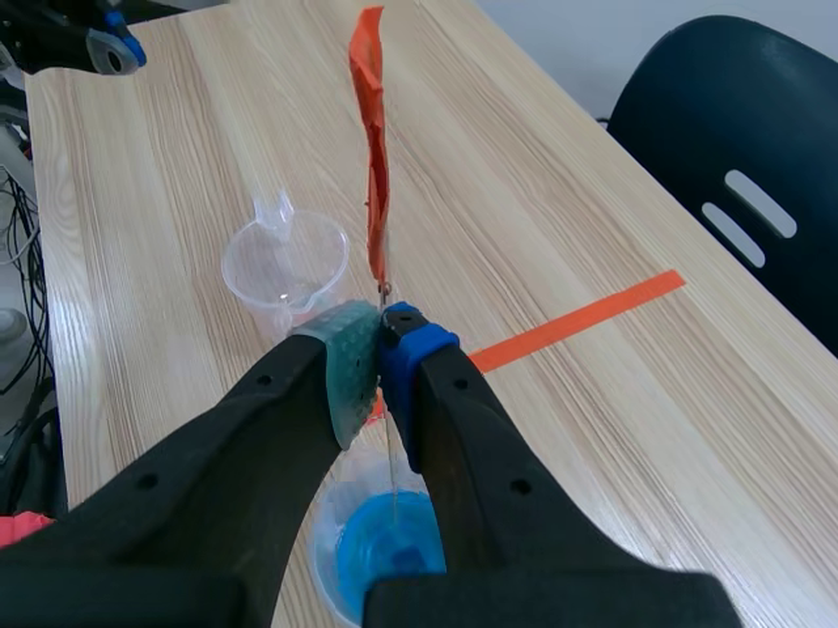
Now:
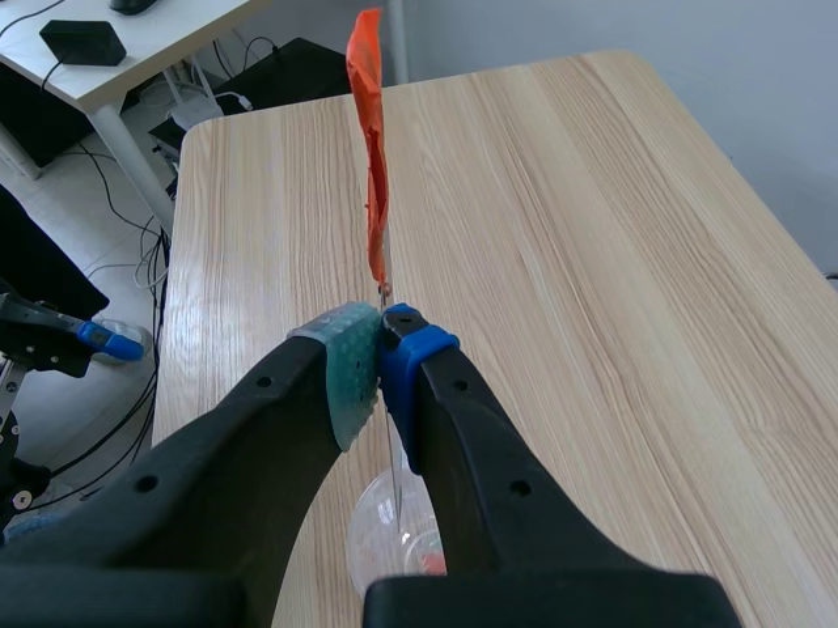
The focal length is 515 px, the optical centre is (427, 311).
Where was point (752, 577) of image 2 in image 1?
[532, 282]
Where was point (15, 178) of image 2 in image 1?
out of view
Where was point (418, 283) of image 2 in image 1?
[267, 145]
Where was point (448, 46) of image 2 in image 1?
out of view
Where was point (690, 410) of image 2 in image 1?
[486, 194]
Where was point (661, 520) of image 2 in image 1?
[470, 262]
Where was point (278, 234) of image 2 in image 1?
[136, 127]
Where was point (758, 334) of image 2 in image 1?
[531, 141]
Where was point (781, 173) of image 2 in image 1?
[571, 67]
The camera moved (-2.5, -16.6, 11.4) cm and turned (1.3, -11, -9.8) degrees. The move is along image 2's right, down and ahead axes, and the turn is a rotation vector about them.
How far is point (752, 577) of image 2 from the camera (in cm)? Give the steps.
In image 1: (532, 282)
Lens distortion: small
Corrected for the turn = (532, 282) rotated by (-1.3, 11, 9.8) degrees = (643, 320)
Shift in y = 320 - 577 = -257 px
Pixels from centre = 320 - 311 = 9 px
Depth = (focal length * move down - pixels from centre * move ahead) / shift = (515 * (-16.6) - 9 * 11.4) / (-257) = (-8549 - 102.6) / (-257) = -8651.6 / (-257) = 33.7 cm
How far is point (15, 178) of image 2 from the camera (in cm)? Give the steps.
In image 1: out of view, so can't triangulate
Depth by eye ~ 171.6 cm
